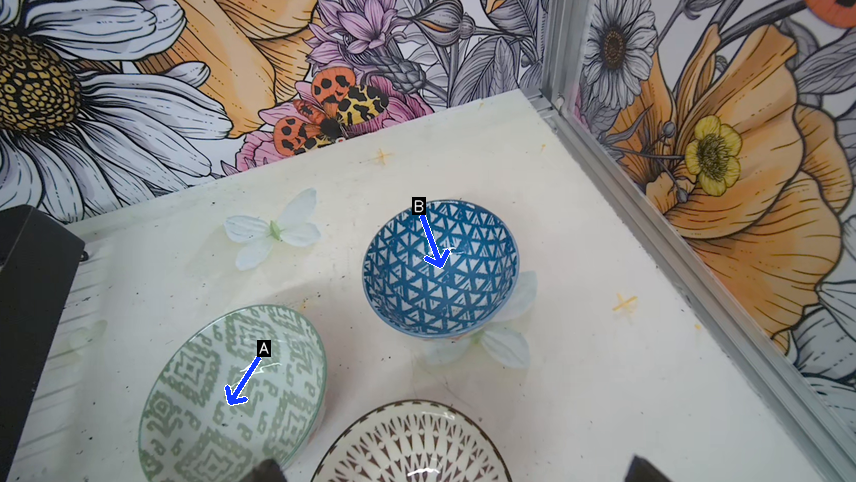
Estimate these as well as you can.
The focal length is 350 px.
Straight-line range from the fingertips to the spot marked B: twenty-two centimetres.
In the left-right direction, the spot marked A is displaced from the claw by seventeen centimetres to the left.
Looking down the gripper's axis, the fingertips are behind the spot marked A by fourteen centimetres.
